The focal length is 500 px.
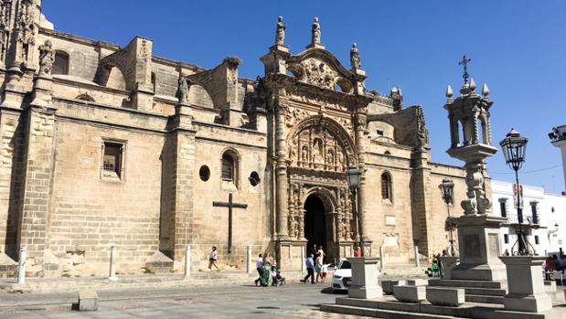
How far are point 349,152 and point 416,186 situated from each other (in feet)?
20.5

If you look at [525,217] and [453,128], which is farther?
[525,217]

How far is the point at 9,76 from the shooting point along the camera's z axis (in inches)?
759

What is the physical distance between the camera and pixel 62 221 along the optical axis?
19094 millimetres

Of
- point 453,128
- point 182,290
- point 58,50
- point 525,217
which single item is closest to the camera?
point 453,128

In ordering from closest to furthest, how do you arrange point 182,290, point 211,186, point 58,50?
point 182,290, point 211,186, point 58,50

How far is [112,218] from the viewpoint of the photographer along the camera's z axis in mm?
20359

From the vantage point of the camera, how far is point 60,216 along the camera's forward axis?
62.6ft

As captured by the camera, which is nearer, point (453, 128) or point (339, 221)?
point (453, 128)

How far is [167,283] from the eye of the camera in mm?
18188

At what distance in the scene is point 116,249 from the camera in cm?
1920

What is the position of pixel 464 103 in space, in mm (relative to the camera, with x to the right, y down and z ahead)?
(4748, -1455, 13008)

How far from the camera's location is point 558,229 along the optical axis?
48188 millimetres

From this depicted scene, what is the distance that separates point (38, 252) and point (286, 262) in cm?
1173

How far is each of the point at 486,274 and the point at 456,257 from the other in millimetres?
2206

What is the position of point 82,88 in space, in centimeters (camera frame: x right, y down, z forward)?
(-1006, -358, 2505)

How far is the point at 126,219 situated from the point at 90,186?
78.3 inches

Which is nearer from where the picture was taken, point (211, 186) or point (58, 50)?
point (211, 186)

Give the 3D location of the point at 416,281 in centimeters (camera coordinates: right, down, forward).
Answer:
(318, 290, 1188)

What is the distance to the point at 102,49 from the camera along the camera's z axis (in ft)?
100

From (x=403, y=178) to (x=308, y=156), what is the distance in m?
8.12

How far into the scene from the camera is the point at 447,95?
1402 cm

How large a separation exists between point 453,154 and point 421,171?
21.3 m
